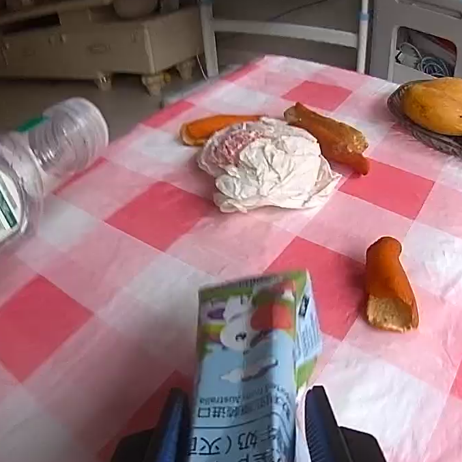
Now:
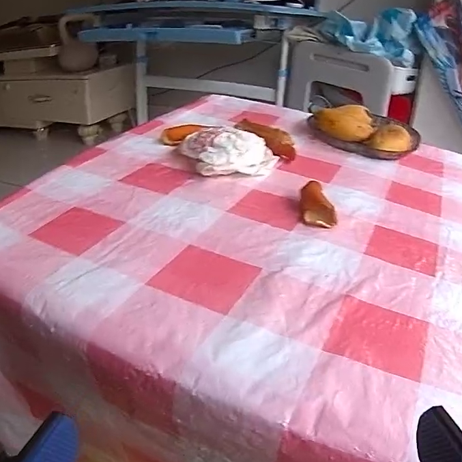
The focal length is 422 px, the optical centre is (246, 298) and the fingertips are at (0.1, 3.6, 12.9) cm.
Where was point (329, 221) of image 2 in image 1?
[404, 321]
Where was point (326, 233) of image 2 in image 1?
[397, 346]
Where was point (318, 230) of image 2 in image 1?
[386, 338]
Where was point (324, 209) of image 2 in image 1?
[396, 298]
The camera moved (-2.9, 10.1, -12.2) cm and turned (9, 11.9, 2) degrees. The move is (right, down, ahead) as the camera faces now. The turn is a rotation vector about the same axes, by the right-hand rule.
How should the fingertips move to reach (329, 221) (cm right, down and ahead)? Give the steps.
Match in image 1: (404, 321)
Lens distortion: small
With the camera's turn undone = (404, 321) rotated by (-9, -11.9, -2) degrees = (314, 382)
Shift in y = 382 - 221 = 161 px
Pixels from centre = 382 - 298 = 84 px
Depth = (focal length · move down - pixels from centre · move ahead) / shift = (422 · 10.1 - 84 · (-12.2)) / 161 = (4262.2 - (-1024.8)) / 161 = 5287 / 161 = 32.8 cm
Right of the camera ≈ 6.6 cm
Down from the camera ≈ -6.1 cm
Offset = (right, down, depth) - fingertips = (6.6, -6.1, 32.8) - (0.1, 3.6, 12.9) = (6.5, -9.7, 19.9) cm
Is that point where the fingertips would close? no
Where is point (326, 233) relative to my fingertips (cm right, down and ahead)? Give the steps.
Match in image 1: (397, 346)
Lens distortion: small
With the camera's turn undone = (397, 346) rotated by (-9, -11.9, -2) degrees = (309, 407)
Shift in y = 407 - 233 = 174 px
Pixels from centre = 407 - 298 = 109 px
Depth = (focal length · move down - pixels from centre · move ahead) / shift = (422 · 10.1 - 109 · (-12.2)) / 174 = (4262.2 - (-1329.8)) / 174 = 5592 / 174 = 32.1 cm
Right of the camera = (x - centre x) · depth / focal length = (326 - 246) · 32.1 / 422 = 6.1 cm
Down from the camera = (y - centre y) · depth / focal length = (233 - 298) · 32.1 / 422 = -4.9 cm
Offset = (right, down, depth) - fingertips = (6.1, -4.9, 32.1) - (0.1, 3.6, 12.9) = (6.0, -8.5, 19.2) cm
Is that point where the fingertips would close? no
